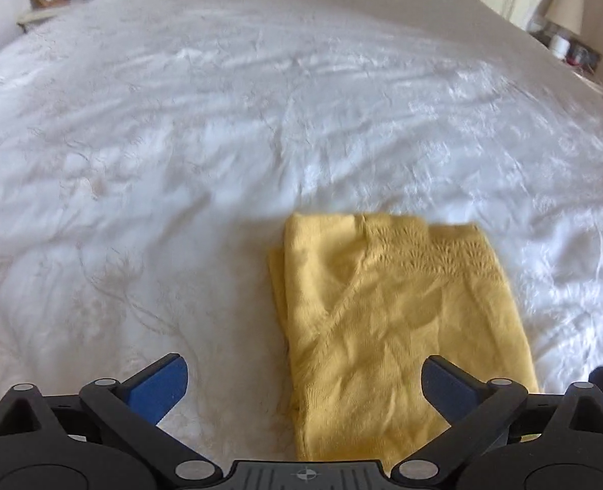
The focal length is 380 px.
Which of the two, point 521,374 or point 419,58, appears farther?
point 419,58

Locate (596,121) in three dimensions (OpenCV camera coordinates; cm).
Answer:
(76.5, -34.3, 72.7)

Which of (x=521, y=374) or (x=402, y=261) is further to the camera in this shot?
(x=402, y=261)

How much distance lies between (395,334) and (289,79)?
18.05 inches

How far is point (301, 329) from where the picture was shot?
0.257 meters

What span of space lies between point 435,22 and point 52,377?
1307mm

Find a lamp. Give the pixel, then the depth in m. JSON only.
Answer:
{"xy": [564, 9], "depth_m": 1.253}

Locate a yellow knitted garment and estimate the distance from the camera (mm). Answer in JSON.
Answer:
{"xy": [402, 318], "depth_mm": 279}

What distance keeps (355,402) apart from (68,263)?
0.272 m

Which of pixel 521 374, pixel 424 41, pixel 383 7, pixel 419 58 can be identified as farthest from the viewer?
pixel 383 7

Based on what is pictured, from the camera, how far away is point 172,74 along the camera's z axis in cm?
55.3

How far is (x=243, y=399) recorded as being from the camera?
0.792ft

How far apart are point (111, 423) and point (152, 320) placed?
219 mm

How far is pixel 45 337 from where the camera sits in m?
0.248

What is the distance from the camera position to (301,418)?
0.222 m

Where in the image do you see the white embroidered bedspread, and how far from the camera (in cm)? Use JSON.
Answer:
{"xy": [208, 135], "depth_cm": 44.1}

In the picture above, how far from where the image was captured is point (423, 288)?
0.985ft

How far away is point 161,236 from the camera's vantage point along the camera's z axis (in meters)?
0.332

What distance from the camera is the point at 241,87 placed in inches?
21.16

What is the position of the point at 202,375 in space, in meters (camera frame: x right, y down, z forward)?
(-0.071, 0.091, 0.250)
